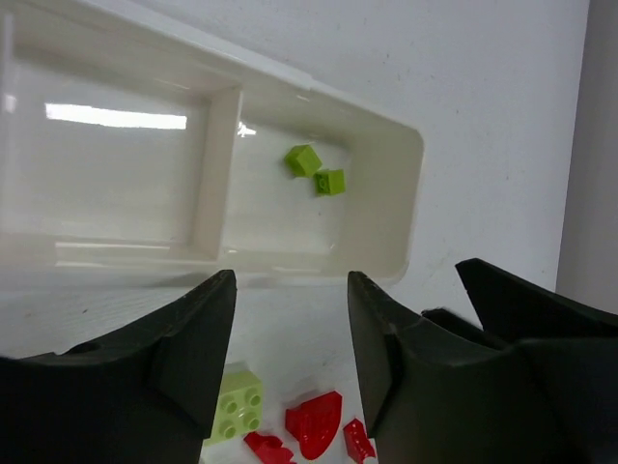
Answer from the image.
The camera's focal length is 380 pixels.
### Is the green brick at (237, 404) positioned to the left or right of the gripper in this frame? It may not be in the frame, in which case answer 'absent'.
left

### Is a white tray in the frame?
Yes

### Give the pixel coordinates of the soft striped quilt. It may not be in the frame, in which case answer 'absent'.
absent

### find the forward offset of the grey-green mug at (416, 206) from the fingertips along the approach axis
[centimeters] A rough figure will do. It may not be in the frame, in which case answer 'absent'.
absent

